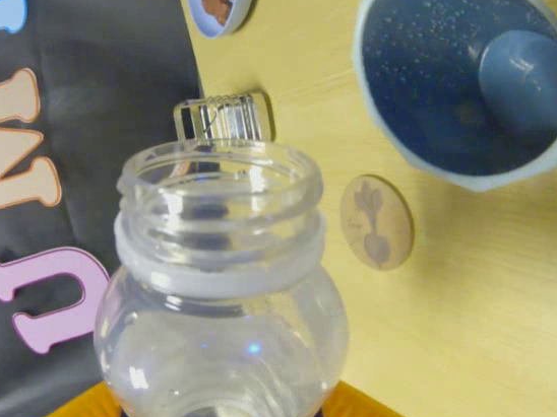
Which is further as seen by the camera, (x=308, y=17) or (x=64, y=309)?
(x=64, y=309)

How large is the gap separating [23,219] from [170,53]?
0.521 m

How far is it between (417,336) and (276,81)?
33.6 cm

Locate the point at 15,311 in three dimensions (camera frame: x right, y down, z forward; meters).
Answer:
(-0.607, 0.268, 0.563)

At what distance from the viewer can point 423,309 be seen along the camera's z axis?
24.4 cm

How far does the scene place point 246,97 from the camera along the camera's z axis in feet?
1.216

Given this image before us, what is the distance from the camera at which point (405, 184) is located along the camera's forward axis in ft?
0.802

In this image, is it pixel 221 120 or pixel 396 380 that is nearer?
pixel 396 380

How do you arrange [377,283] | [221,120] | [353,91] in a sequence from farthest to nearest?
[221,120] → [377,283] → [353,91]

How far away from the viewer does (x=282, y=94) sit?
0.364 m

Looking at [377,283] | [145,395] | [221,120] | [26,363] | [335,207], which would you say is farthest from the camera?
[26,363]

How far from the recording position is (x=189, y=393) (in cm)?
6.5

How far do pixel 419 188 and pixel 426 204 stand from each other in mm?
14

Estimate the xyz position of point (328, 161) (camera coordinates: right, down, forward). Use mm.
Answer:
(51, -54, 330)

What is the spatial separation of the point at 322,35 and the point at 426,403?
0.403m

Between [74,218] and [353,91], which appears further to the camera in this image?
[74,218]

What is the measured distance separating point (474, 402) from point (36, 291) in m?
0.815

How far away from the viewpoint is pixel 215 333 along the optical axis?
68mm

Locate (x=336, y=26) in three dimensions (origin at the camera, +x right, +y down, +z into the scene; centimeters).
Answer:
(5.8, -18.3, 24.8)

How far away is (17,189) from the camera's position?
0.534m

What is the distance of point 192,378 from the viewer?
2.57 inches

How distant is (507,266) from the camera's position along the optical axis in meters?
0.169

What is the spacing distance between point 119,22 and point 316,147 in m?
0.583
